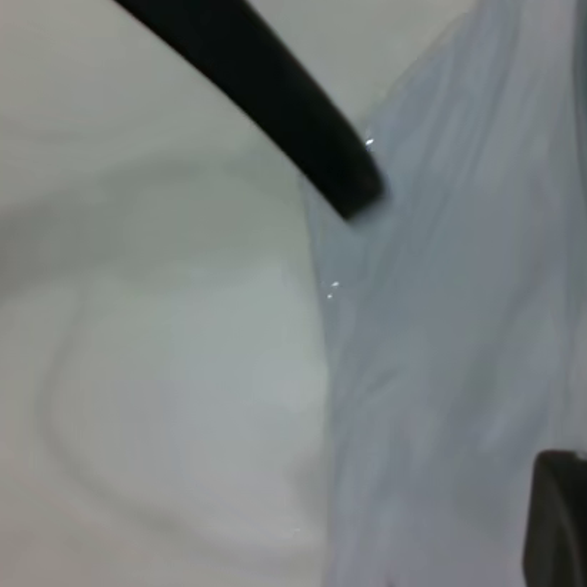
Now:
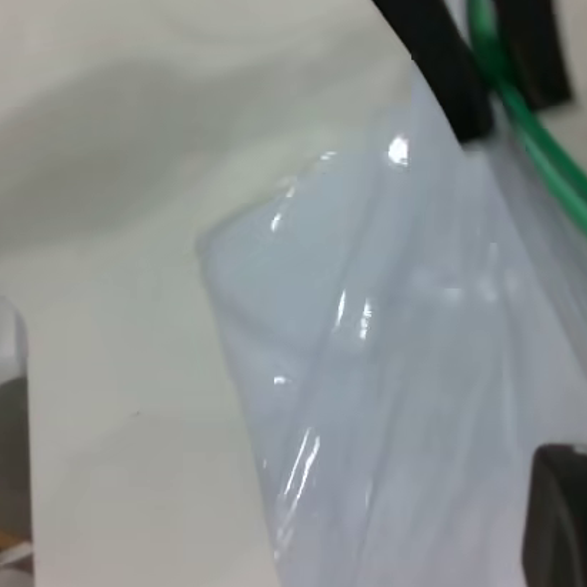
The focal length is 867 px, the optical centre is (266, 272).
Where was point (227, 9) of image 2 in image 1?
[68, 137]
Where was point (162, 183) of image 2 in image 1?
out of view
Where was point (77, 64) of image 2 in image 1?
out of view
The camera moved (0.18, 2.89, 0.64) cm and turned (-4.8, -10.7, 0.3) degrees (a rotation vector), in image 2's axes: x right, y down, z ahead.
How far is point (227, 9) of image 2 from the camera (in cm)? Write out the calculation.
Match in image 1: (68, 137)
Lens distortion: small
Without the rotation = (68, 137) rotated by (4.8, 10.7, -0.3) degrees = (231, 66)
Disparity in y = 66 - 9 = 57 px
Pixels from centre = 66 - 272 = -206 px
Depth = (focal length * move down - pixels from centre * move ahead) / disparity = (867 * 2.89 - (-206) * 0.64) / 57 = (2505.63 - (-131.84)) / 57 = 2637.47 / 57 = 46.3 cm
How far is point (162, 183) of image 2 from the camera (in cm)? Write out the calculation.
Match in image 1: out of view, so can't triangulate
Depth by eye ≈ 43.3 cm
